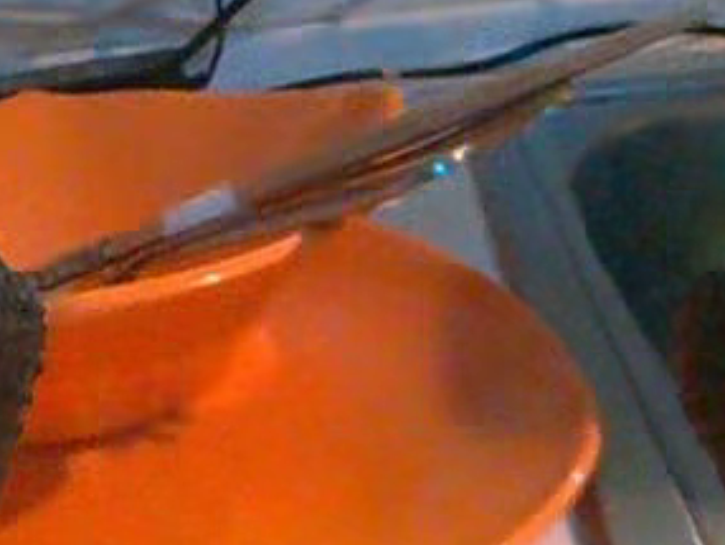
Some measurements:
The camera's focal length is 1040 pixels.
Given the surface at 237,480 and the surface at 242,143, the farther one from the lens is the surface at 242,143.
Given the orange plate at 287,485 and the surface at 457,206, the farther one from the lens is the surface at 457,206.
Given the surface at 206,401 and the surface at 333,541, the farther one from the lens is the surface at 206,401.
The camera is separated from the surface at 693,505 by 23.0cm.
